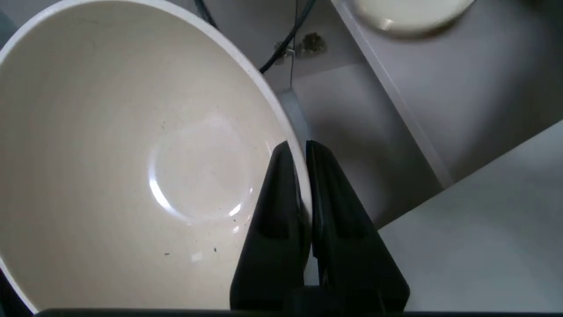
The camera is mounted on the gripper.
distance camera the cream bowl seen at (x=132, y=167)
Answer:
about 167 mm
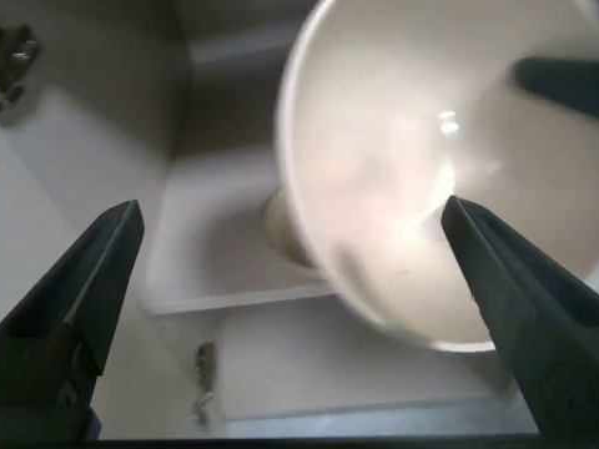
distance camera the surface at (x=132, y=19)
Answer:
about 431 mm
